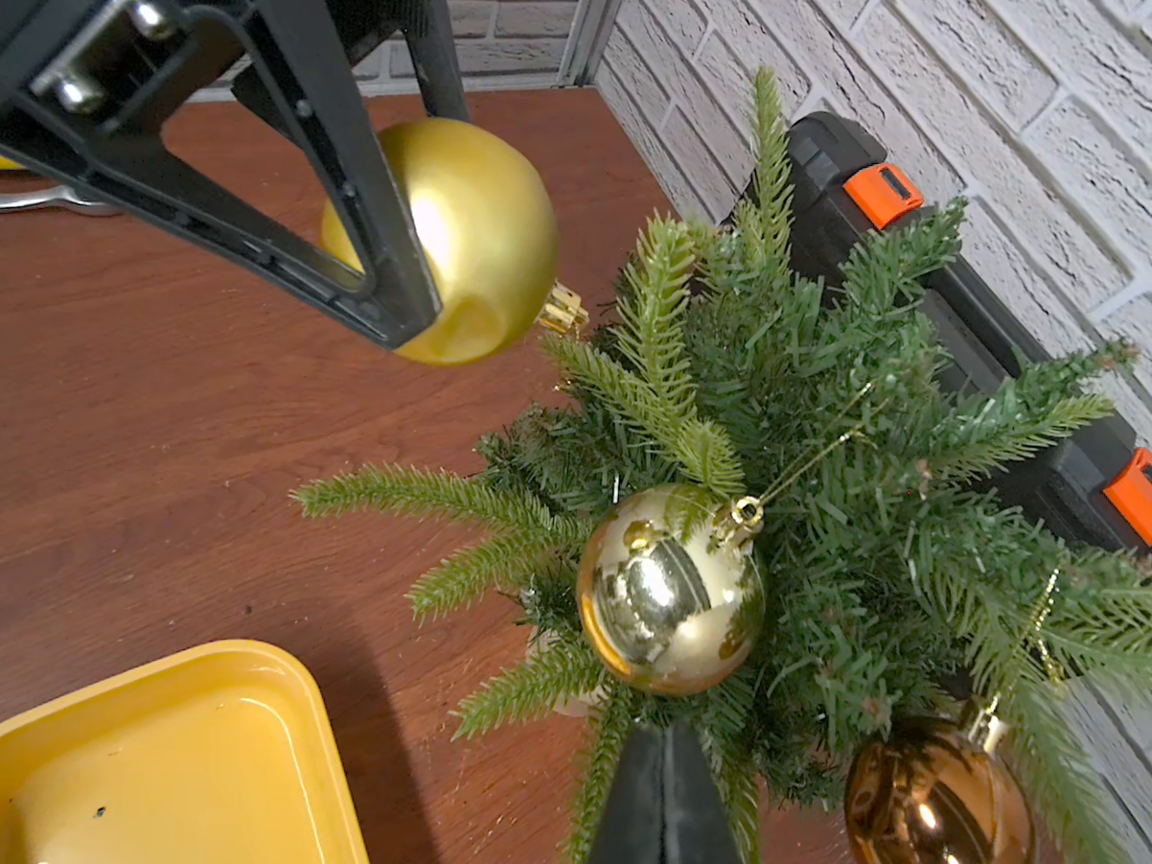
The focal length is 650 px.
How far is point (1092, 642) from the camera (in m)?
0.197
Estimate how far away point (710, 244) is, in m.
0.188
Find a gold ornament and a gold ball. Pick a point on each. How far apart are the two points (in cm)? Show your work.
Gold ornament: pixel (936, 810), depth ≈ 16.7 cm
Gold ball: pixel (668, 583), depth ≈ 18.2 cm
Difference in the image plane ≈ 8.6 cm
Depth difference = 18.2 - 16.7 = 1.5 cm
Distance = √(difference in the image plane² + depth difference²) = √(8.6² + 1.5²) = 8.7 cm
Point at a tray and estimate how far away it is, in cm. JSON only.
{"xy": [131, 838], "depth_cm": 33.8}
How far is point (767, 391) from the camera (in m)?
0.203
